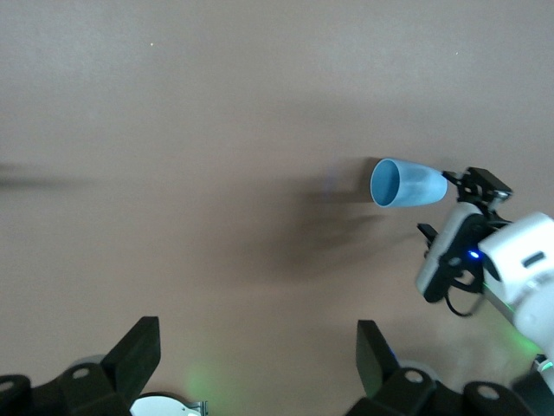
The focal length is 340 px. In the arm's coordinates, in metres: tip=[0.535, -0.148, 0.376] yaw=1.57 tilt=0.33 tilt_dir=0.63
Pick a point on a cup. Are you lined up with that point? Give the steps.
Cup: at (401, 182)
Spot straight below the gripper: (223, 169)
Offset right in the picture ≈ 0.261 m
Offset up in the picture ≈ -0.023 m
Picture right, in the arm's axes = (cos(yaw), sin(yaw)) = (cos(1.57), sin(1.57)) = (0.001, 1.000)
Picture up, in the arm's axes = (-sin(yaw), cos(yaw)) = (-1.000, 0.001)
Move = offset right · picture right + offset up · picture up = 0.261 · (0.001, 1.000) + (-0.023) · (-1.000, 0.001) = (0.023, 0.261) m
New position = tip + move = (0.535, -0.148) + (0.023, 0.261) = (0.558, 0.113) m
Length of the move = √(0.023² + 0.261²) = 0.262 m
Lined up (within 0.02 m)? 0.262 ≥ 0.02, so no
